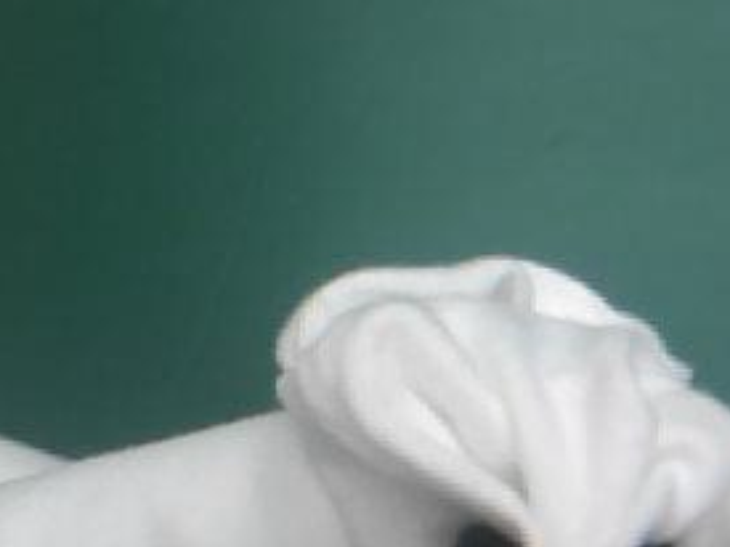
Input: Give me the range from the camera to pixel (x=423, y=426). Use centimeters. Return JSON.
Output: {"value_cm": 11.3}
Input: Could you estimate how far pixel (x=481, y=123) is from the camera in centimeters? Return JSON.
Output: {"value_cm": 22.5}
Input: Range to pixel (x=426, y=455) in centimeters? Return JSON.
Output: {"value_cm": 11.1}
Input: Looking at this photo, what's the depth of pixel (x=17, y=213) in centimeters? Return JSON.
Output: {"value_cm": 23.7}
